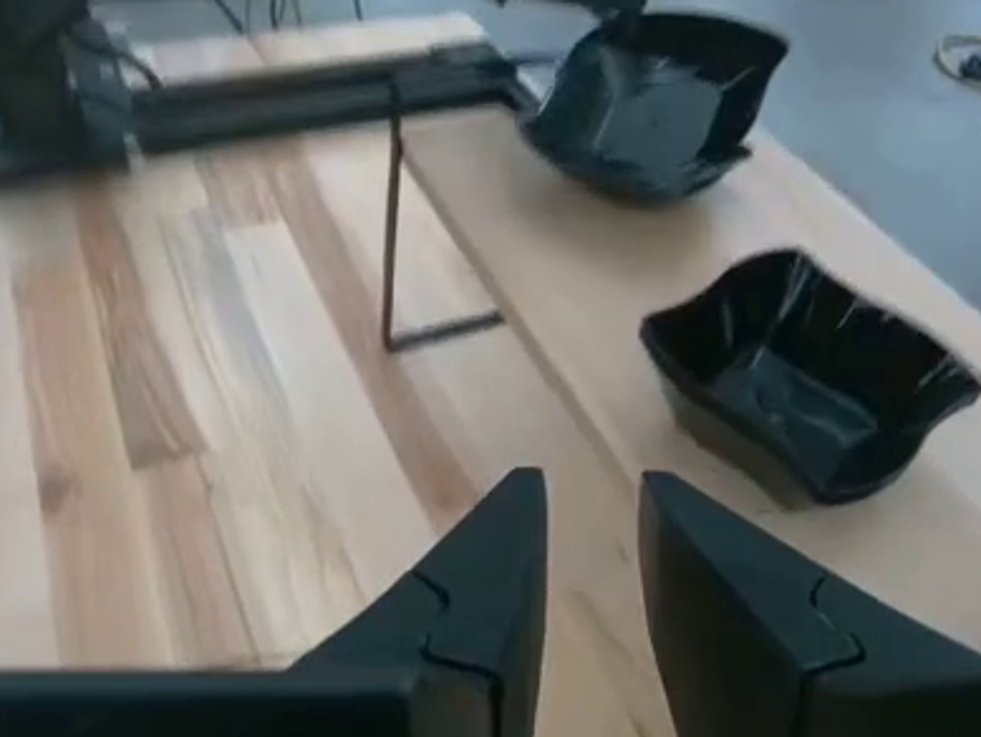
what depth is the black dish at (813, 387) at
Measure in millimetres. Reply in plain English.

The camera is separated from the black dish at (813, 387) by 309 mm.

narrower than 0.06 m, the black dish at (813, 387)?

no

